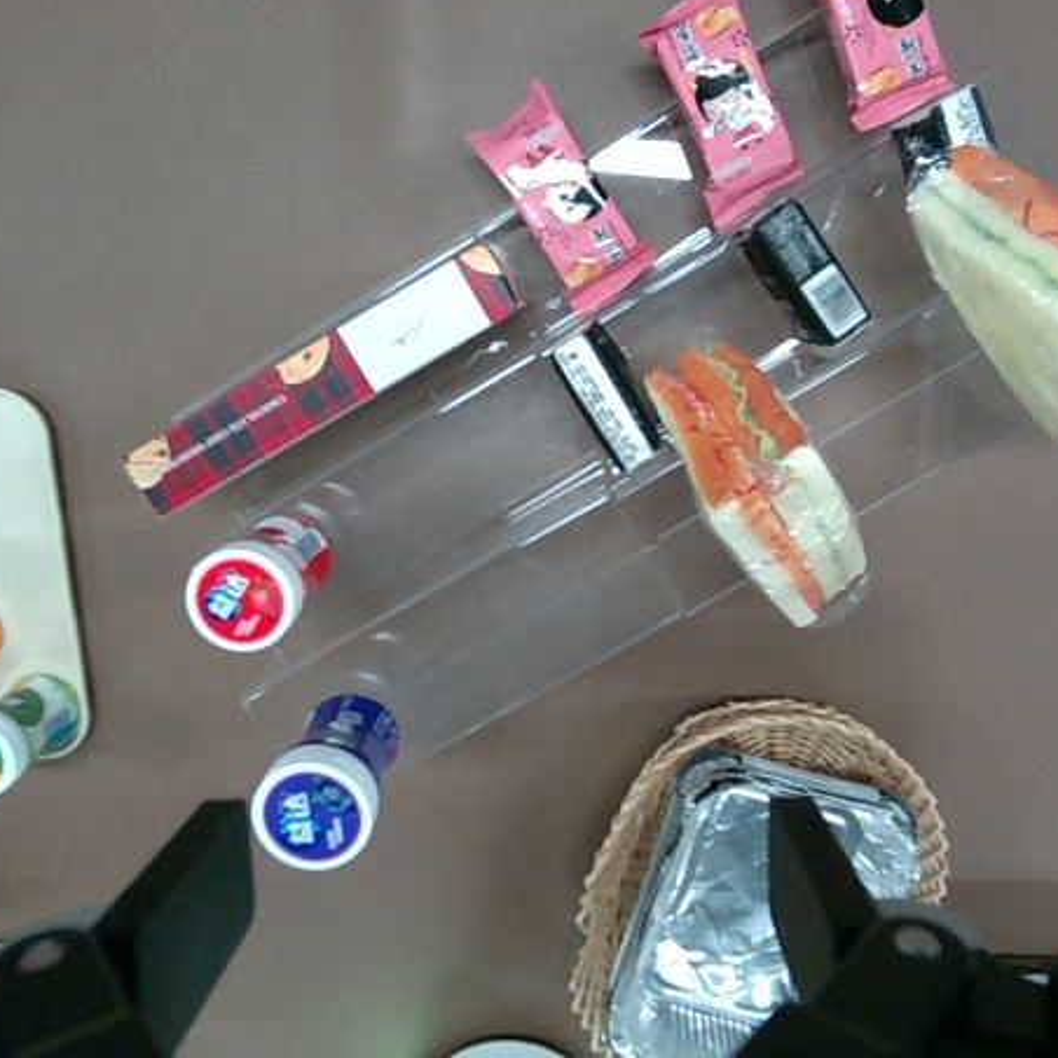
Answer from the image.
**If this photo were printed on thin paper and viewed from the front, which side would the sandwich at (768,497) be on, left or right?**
Right

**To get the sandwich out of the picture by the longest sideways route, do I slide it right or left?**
Left

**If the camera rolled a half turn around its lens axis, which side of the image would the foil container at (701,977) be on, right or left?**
Left

